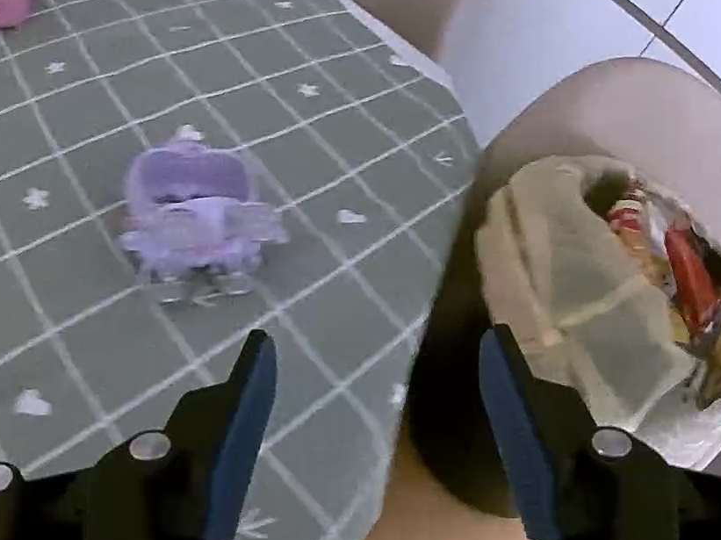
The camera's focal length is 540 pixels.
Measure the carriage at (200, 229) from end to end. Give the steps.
Real size: about 8.3 cm
Opposite edges: (147, 150), (241, 291)
Size in the image = sqrt((241 - 147)^2 + (291 - 150)^2) = 169 px
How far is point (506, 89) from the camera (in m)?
1.124
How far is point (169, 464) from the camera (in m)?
0.070
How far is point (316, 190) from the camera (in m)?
0.316
